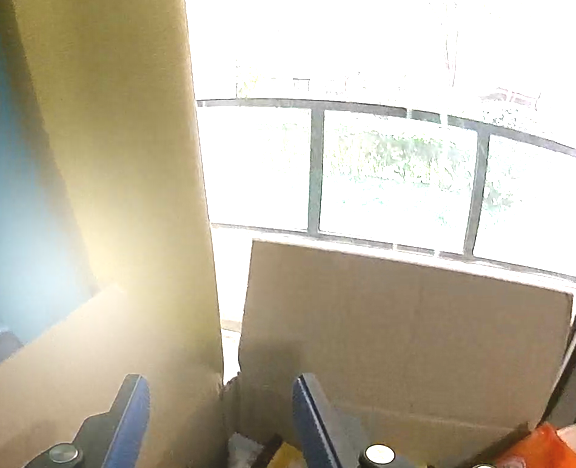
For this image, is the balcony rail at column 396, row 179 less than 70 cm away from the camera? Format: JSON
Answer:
{"result": false}
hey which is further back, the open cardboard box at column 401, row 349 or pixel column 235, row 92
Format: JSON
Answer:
{"result": "pixel column 235, row 92"}
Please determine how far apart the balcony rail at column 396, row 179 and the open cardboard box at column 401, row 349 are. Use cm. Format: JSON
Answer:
{"result_cm": 144.8}
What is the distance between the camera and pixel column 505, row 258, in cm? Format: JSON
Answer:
{"result_cm": 162.2}
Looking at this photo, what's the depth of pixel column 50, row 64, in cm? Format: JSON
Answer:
{"result_cm": 16.3}
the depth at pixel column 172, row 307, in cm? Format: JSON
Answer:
{"result_cm": 25.6}
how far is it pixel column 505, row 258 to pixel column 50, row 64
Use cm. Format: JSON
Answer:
{"result_cm": 190.5}
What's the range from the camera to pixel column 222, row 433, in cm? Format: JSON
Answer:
{"result_cm": 28.2}
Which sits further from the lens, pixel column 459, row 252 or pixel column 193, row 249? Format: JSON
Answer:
{"result": "pixel column 459, row 252"}
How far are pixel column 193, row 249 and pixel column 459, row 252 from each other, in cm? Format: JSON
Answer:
{"result_cm": 166.6}
